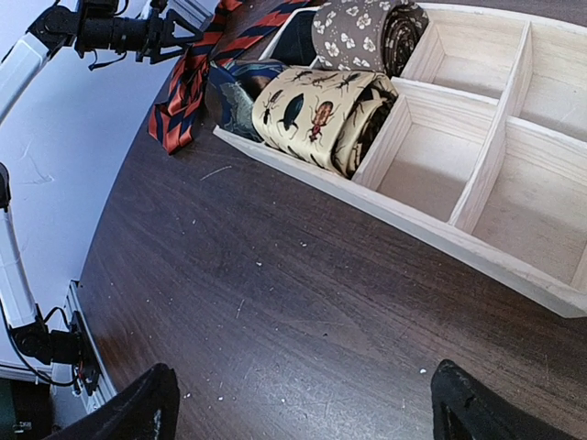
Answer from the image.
The distance between the lens and the spot at pixel (125,139) is 60.1cm.
The distance between the lens and the spot at pixel (74,306) is 55.0cm.
The distance between the lens and the spot at pixel (474,86) is 19.6cm.
The distance between the lens and the spot at pixel (534,282) is 10.4cm.
The distance between the lens and the spot at pixel (333,314) is 21.3cm.
The distance between the lens and the spot at pixel (355,262) is 21.6cm.
